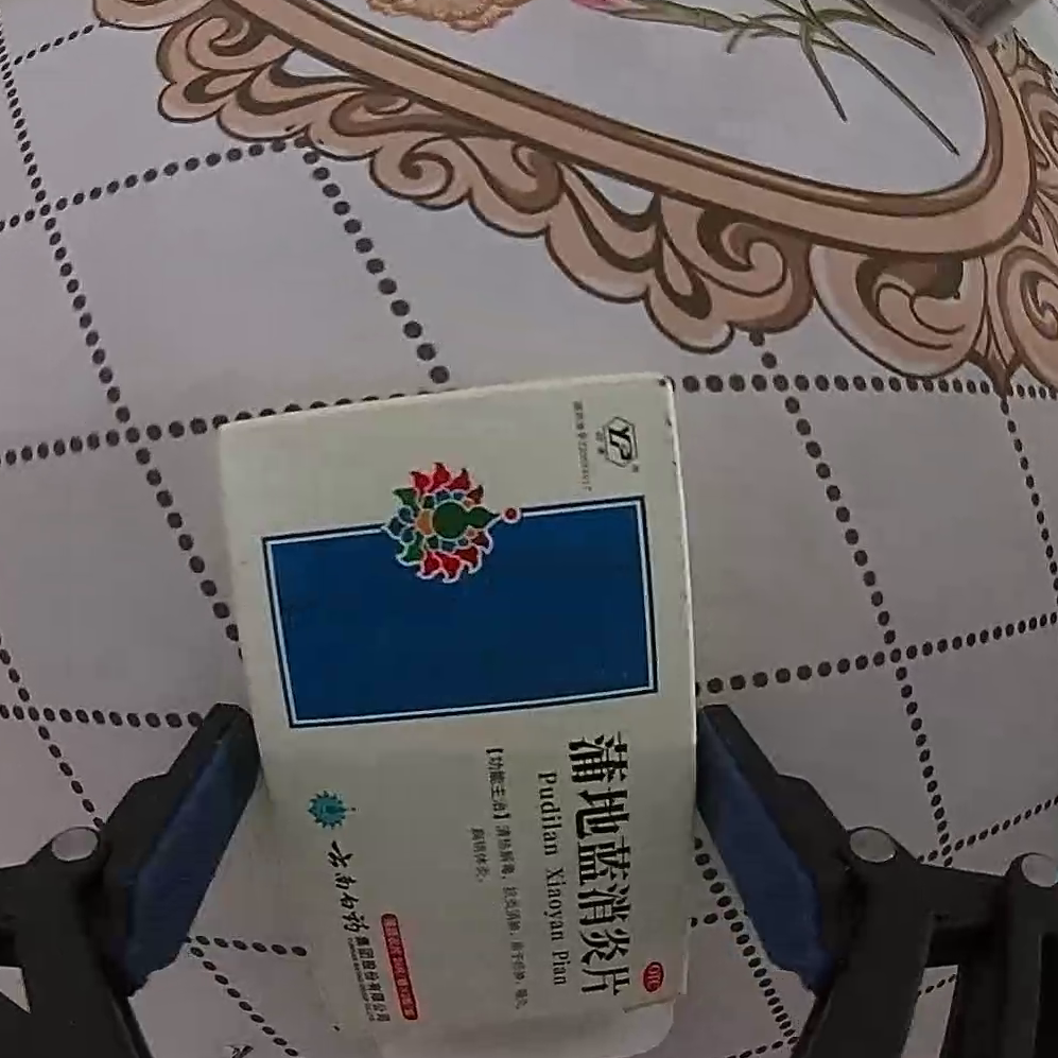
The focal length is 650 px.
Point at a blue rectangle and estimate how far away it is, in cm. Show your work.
Location: (470, 663)
Edge pixels: (276, 635), (652, 595)
Size in pixels = √((652 - 276)² + (635 - 595)²) = 378 px
Real size ≈ 5.6 cm
Distance = focal length · real size / size in pixels = 650 · 5.6 / 378 = 9.6 cm
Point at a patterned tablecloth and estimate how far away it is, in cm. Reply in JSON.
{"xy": [34, 367], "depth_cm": 11.1}
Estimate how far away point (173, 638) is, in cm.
11.3
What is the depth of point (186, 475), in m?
0.112
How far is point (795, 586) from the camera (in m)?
0.111
